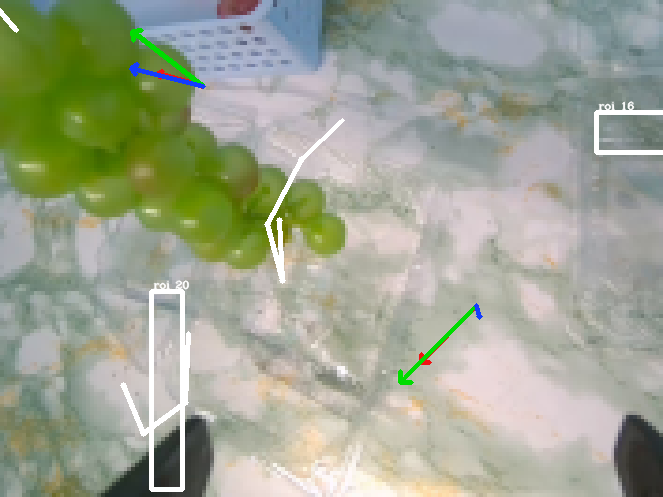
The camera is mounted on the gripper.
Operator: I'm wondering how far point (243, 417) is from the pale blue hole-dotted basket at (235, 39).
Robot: About 9 inches.
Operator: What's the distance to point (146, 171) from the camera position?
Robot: About 5 inches.
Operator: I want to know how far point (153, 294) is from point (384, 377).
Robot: About 8 inches.
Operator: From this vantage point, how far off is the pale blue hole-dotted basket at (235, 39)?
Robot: About 11 inches.
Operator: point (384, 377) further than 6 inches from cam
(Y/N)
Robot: Y.
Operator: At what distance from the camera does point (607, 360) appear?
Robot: About 9 inches.
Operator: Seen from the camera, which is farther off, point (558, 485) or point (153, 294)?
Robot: Point (153, 294).
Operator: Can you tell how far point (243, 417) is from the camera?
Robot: About 12 inches.
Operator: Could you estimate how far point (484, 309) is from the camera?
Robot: About 10 inches.
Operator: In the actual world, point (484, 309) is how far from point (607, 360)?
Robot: About 3 inches.
